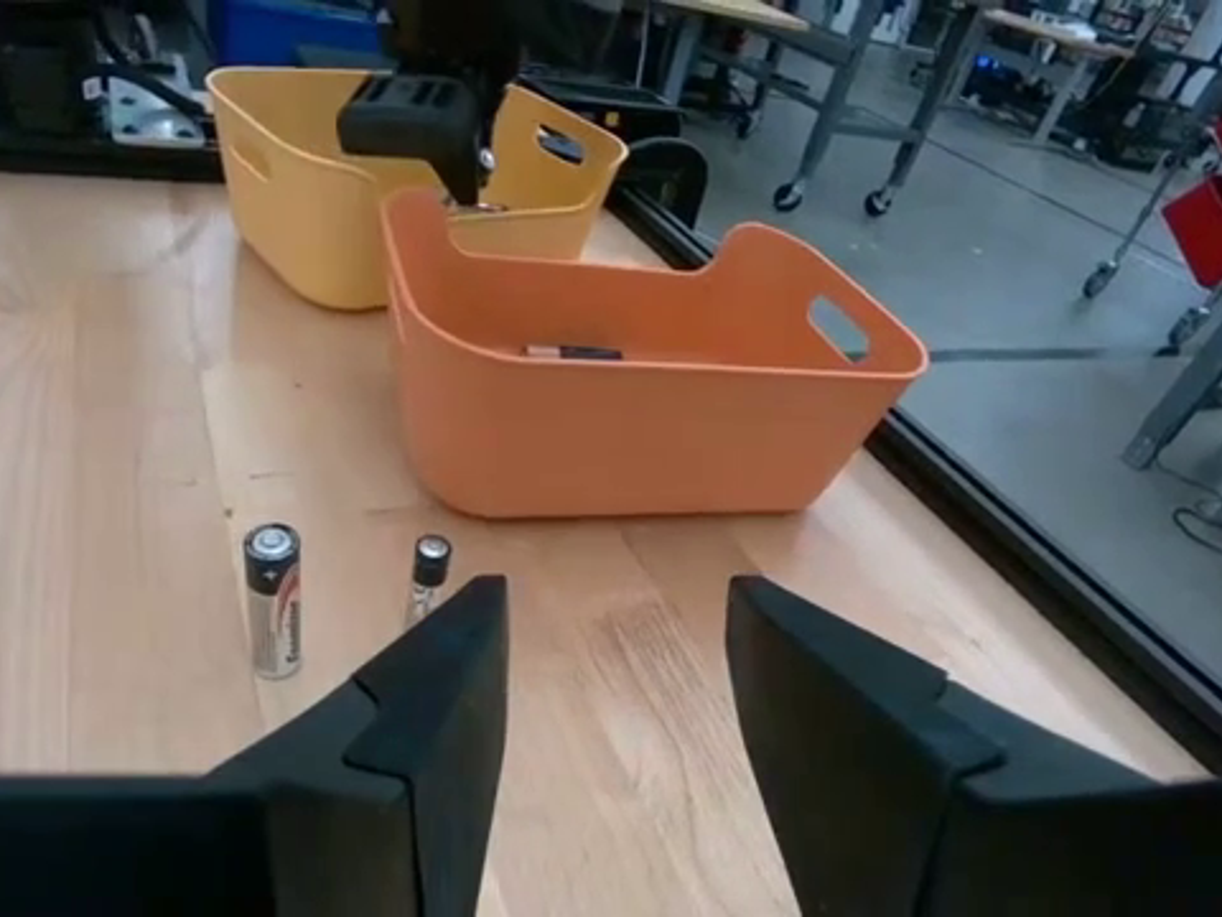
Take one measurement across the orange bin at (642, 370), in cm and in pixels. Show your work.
Physical size ~ 18.1 cm
Edge pixels: (394, 348), (896, 398)
Apparent size = sqrt((896 - 394)**2 + (398 - 348)**2) = 504 px
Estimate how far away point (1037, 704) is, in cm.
29.4
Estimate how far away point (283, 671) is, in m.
0.237
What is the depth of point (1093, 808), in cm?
4.6
